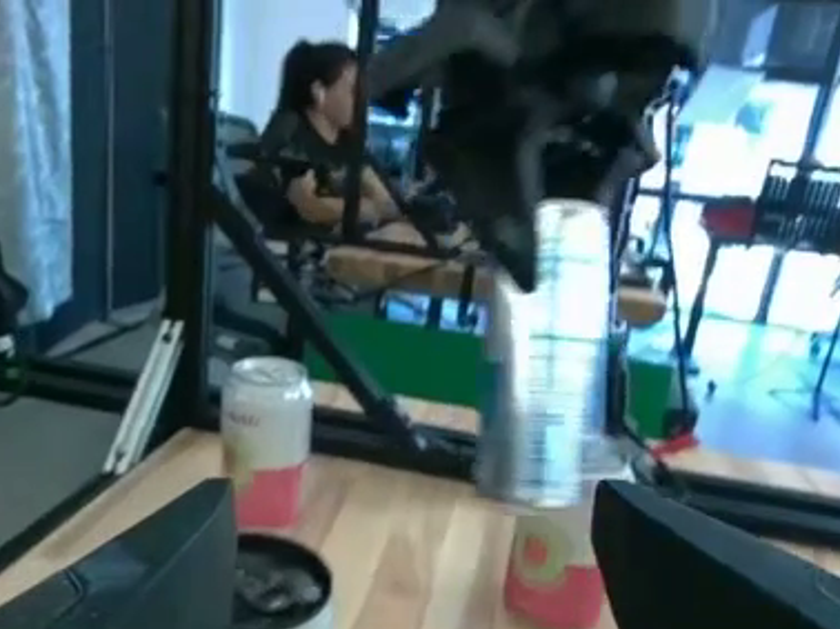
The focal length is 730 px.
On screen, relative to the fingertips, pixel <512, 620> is lower.
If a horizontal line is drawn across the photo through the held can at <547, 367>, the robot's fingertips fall below it.
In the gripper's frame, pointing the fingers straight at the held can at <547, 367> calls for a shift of 7 cm to the right and 4 cm down.
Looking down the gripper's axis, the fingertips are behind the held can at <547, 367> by 19 cm.
